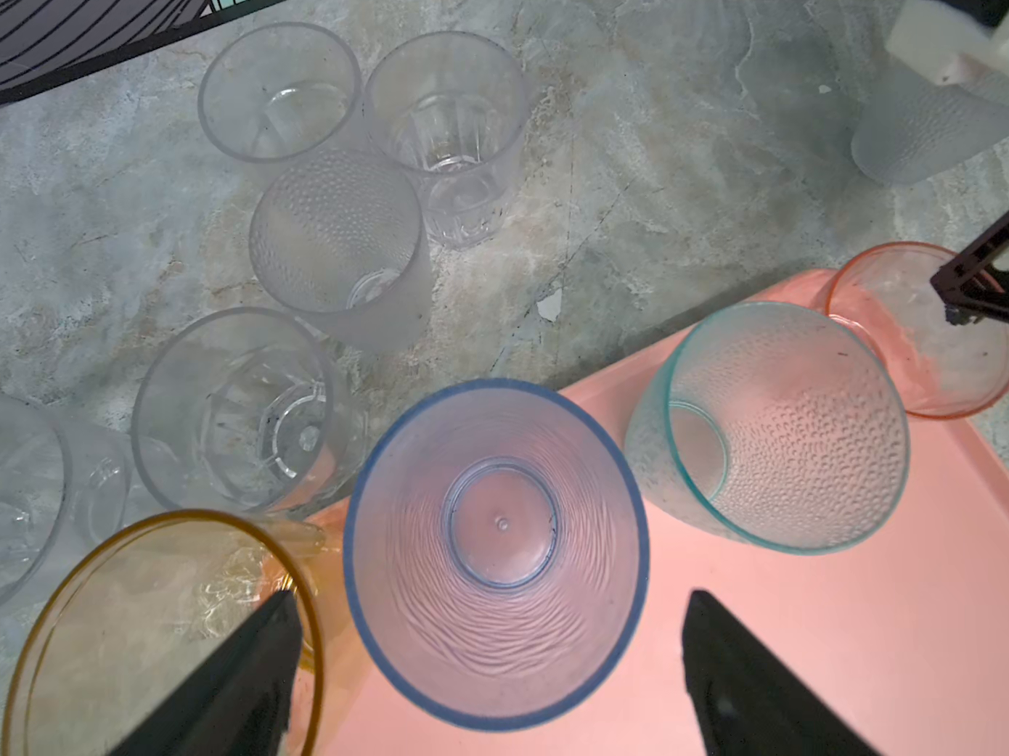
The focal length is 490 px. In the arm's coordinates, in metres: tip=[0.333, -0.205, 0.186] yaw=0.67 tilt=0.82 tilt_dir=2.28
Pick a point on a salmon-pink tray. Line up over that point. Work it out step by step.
Salmon-pink tray: at (952, 633)
Going straight down, the gripper lands at: (499, 577)
Gap right in the picture ≈ 0.221 m
Gap up in the picture ≈ -0.038 m
Picture right, in the arm's axes = (cos(yaw), sin(yaw)) = (cos(0.67), sin(0.67)) = (0.784, 0.621)
Picture up, in the arm's axes = (-sin(yaw), cos(yaw)) = (-0.621, 0.784)
Move = gap right × picture right + gap up × picture up = 0.221 × (0.784, 0.621) + (-0.038) × (-0.621, 0.784) = (0.197, 0.107) m
New position = tip + move = (0.333, -0.205) + (0.197, 0.107) = (0.530, -0.098) m
Length of the move = √(0.197² + 0.107²) = 0.224 m
Lined up before moving (within 0.02 m)? 0.224 ≥ 0.02, so no
